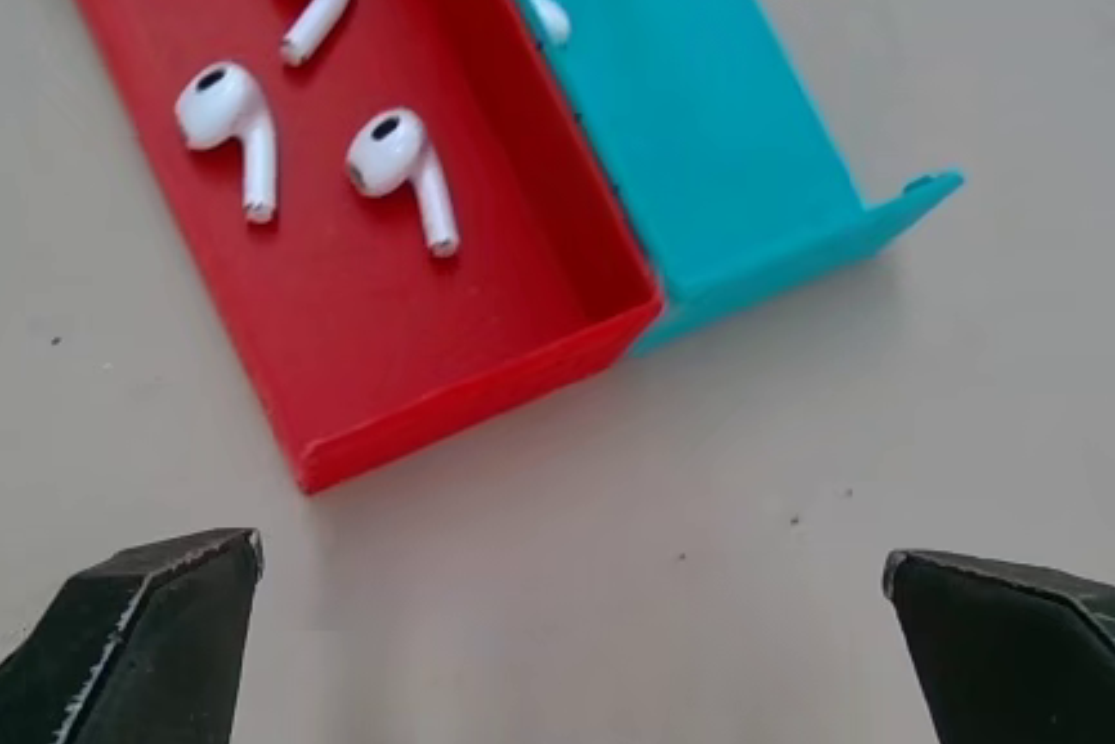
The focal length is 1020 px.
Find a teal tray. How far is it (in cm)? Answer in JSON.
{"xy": [717, 153], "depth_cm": 22.8}
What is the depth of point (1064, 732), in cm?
7.4
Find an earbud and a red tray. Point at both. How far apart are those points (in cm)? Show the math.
Earbud: at (392, 153), depth ≈ 20.4 cm
Red tray: at (374, 346), depth ≈ 20.4 cm
Gap in the image plane ≈ 3.9 cm
Depth gap = 20.4 − 20.4 = 0.0 cm
Distance = √(gap in the image plane² + depth gap²) = √(3.9² + 0.0²) = 3.9 cm
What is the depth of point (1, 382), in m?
0.19
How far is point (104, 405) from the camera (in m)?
0.20
